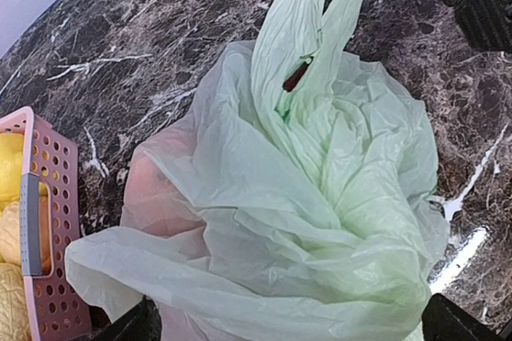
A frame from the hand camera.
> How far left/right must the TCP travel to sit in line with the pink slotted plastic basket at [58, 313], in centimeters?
About 18.7cm to the left, I think.
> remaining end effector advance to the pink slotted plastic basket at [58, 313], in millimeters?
Estimated 53mm.
